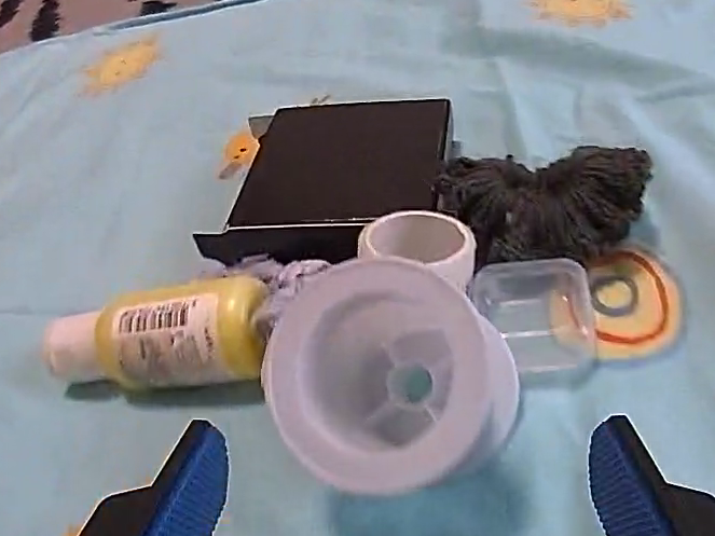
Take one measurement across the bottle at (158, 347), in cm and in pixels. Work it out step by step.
Real span ~ 3.0 cm
Opposite edges: (152, 289), (163, 389)
Span in pixels = sqrt((163 - 152)**2 + (389 - 289)**2) = 101 px
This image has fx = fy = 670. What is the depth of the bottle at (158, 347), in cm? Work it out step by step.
Distance = focal length * real span / span in pixels = 670 * 3.0 / 101 = 19.9 cm
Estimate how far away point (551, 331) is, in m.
0.190
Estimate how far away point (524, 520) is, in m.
0.151
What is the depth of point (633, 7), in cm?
33.1
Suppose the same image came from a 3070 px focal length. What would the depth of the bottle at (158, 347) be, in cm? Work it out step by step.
Distance = focal length * real span / span in pixels = 3070 * 3.0 / 101 = 91.2 cm
